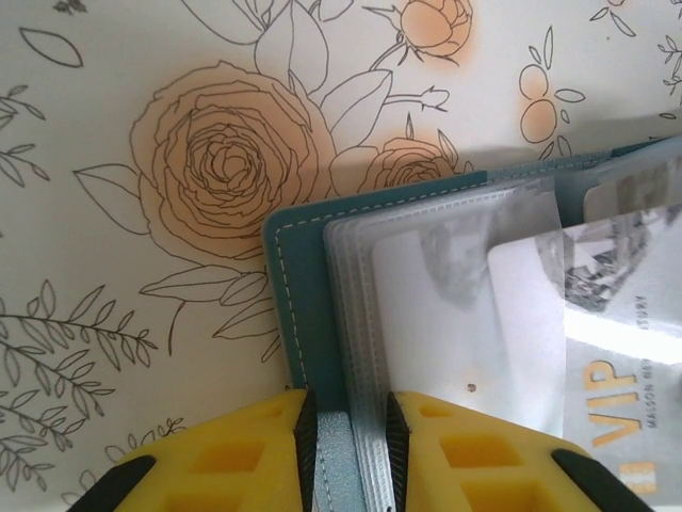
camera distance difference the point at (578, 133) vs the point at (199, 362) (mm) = 27
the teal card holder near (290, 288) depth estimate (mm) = 90
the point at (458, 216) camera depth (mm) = 91
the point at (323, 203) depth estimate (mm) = 90
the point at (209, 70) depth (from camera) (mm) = 80
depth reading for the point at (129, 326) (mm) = 83
